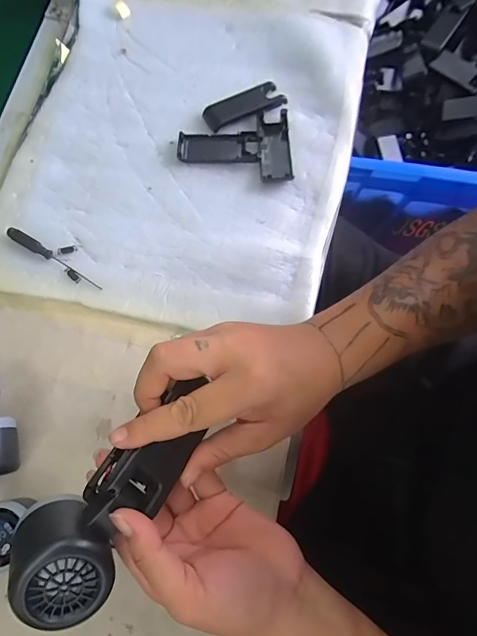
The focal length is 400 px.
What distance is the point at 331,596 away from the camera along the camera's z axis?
0.867ft

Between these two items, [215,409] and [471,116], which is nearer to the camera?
[215,409]

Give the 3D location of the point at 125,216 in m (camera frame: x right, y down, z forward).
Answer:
(-0.141, -0.122, 0.489)

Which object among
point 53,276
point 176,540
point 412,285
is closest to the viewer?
point 176,540

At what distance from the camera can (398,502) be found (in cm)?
42.6

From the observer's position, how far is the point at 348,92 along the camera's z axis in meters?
0.551

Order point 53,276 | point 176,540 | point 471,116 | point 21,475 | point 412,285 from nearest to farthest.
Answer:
point 176,540 → point 412,285 → point 21,475 → point 53,276 → point 471,116

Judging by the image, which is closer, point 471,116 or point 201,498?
point 201,498

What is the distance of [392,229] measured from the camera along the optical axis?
75.3 cm

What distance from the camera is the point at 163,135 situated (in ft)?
1.736

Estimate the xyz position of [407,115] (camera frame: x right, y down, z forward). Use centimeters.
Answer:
(27.9, -34.4, 77.1)

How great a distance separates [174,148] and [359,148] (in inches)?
12.89

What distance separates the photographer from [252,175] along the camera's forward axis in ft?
1.687

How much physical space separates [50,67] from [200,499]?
1.940 ft

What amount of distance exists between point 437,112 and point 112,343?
697 millimetres

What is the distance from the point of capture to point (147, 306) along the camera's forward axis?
1.482 feet

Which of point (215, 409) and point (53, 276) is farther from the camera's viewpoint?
point (53, 276)

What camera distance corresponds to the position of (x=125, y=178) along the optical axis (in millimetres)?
508

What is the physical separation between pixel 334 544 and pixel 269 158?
1.478 feet

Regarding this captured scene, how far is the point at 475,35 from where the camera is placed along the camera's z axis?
0.796m

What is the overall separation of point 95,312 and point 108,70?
34.7 centimetres

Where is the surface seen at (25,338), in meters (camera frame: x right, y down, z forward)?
(-0.240, 0.023, 0.422)

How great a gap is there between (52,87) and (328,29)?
376 mm
